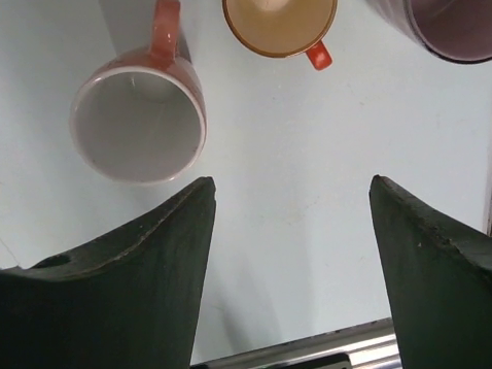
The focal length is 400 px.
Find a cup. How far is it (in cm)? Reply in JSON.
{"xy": [138, 112], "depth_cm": 26.8}
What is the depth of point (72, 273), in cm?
6.2
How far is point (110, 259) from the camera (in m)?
0.074
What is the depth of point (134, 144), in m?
0.238
